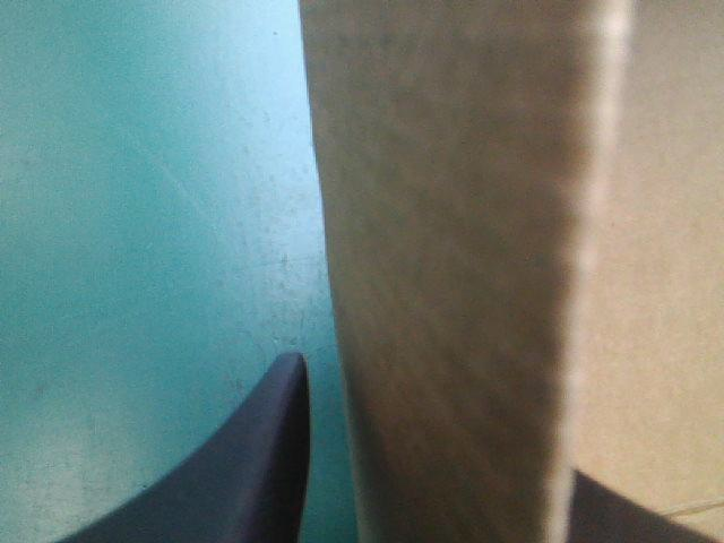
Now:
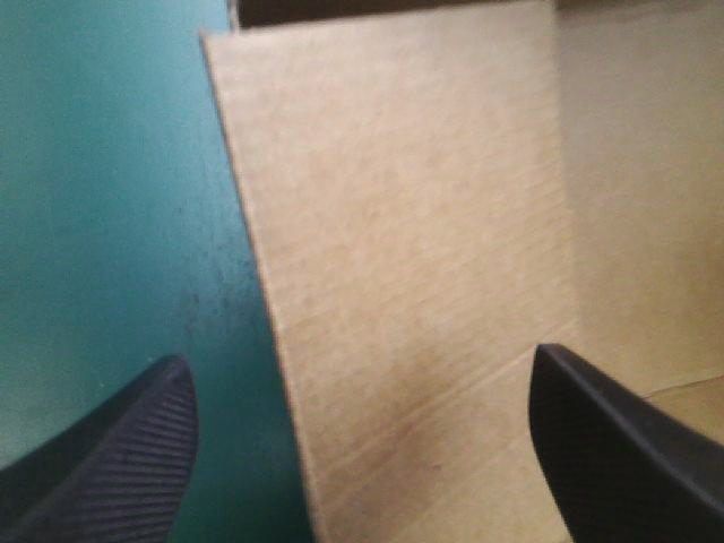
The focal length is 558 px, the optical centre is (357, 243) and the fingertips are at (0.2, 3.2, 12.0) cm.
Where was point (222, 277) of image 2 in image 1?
[267, 354]
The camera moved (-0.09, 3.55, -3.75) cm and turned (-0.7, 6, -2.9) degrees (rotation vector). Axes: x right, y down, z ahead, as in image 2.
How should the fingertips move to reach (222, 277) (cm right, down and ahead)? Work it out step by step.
Same point in image 1: (267, 354)
Lens distortion: small
Without the rotation = (267, 354) rotated by (0.7, -6, 2.9) degrees = (201, 343)
Shift in y = 343 - 277 = 66 px
Pixels from centre = 343 - 243 = 100 px
Depth = (focal length × move down - pixels from centre × move ahead) / shift = (558 × 3.55 - 100 × (-3.75)) / 66 = (1980.9 - (-375)) / 66 = 2355.9 / 66 = 35.7 cm
Right of the camera = (x - centre x) × depth / focal length = (222 - 357) × 35.7 / 558 = -8.6 cm
Down from the camera = (y - centre y) × depth / focal length = (277 - 243) × 35.7 / 558 = 2.2 cm
Offset = (right, down, depth) - fingertips = (-8.6, 2.2, 35.7) - (0.2, 3.2, 12.0) = (-8.8, -1.0, 23.7) cm
Between the fingers? no
